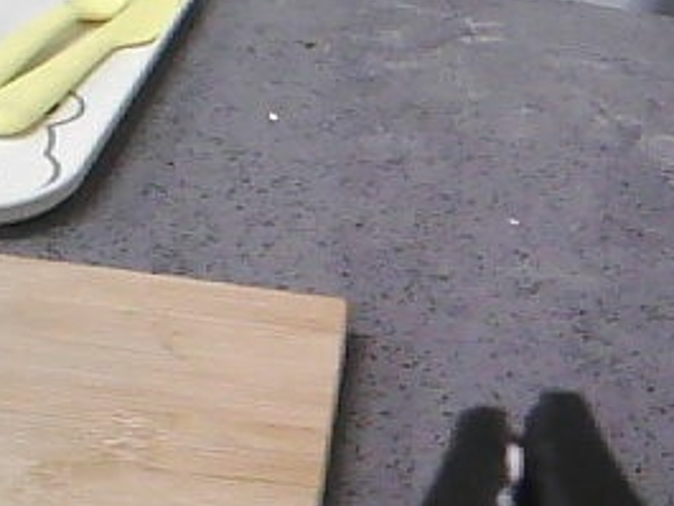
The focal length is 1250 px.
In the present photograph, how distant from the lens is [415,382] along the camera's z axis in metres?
0.409

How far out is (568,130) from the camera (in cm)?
56.6

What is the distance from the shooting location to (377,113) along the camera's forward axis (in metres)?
0.561

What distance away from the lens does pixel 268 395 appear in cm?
37.1

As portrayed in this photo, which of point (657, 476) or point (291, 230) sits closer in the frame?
point (657, 476)

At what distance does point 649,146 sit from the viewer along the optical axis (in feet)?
1.847

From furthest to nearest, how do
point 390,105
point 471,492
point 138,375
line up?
point 390,105, point 138,375, point 471,492

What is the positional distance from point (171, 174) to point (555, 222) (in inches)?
6.00

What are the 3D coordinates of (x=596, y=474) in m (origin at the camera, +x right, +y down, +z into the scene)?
(0.020, 0.017, 0.096)

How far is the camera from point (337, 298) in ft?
1.451

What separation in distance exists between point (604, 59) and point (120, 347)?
1.150ft

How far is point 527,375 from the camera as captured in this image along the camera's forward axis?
0.417 meters

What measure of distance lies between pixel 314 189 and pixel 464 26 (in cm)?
19.3

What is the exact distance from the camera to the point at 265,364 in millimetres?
382

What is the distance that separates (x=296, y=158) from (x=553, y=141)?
121mm

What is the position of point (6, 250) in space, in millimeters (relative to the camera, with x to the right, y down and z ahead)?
(-110, -2, 444)

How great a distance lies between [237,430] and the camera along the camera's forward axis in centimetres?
35.8

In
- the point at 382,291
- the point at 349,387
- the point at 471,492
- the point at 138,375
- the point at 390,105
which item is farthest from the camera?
the point at 390,105

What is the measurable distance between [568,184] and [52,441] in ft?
0.848

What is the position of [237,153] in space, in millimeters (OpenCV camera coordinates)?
(-40, -40, 517)

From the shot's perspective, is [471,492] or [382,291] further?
[382,291]

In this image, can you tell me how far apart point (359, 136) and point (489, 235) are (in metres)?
0.086
